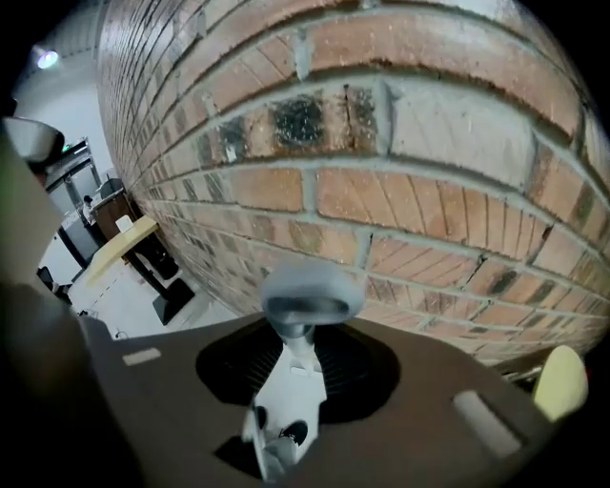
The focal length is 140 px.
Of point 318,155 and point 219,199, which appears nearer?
point 318,155

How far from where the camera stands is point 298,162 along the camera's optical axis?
118 millimetres

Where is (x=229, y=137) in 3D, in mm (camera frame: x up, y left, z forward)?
(115, 85, 129)

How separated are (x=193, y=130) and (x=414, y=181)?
0.883 feet

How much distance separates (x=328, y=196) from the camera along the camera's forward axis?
4.98 inches

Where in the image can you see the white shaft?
[291, 400]

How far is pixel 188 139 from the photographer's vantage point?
156 millimetres

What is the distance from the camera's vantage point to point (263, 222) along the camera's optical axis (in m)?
0.189

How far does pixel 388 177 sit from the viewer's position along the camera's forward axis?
94 millimetres

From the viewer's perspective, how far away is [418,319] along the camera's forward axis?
0.166m

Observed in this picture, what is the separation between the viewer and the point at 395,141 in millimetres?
77

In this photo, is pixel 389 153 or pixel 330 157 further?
pixel 330 157

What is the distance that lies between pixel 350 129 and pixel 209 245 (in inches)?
16.05

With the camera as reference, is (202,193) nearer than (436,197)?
No

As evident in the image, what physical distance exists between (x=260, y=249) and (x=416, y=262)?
0.217 metres

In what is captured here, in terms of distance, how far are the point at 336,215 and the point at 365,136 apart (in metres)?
0.072

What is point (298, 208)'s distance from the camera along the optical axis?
149mm

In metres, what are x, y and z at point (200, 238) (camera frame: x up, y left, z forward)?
(0.006, 0.300, 0.359)
